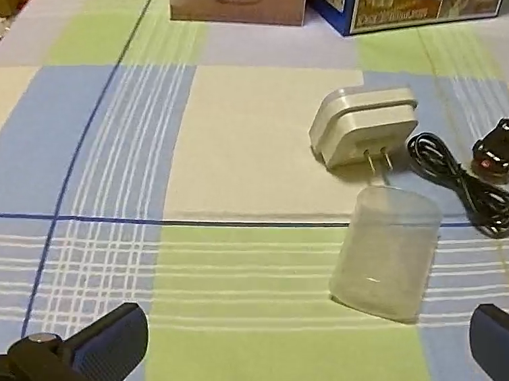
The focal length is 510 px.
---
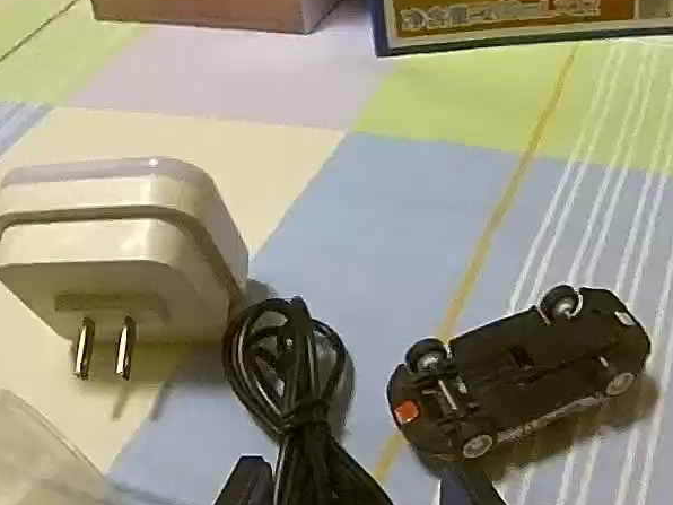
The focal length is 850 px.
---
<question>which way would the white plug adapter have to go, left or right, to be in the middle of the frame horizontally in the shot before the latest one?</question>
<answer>left</answer>
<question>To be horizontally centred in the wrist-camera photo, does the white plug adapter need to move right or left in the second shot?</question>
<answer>right</answer>
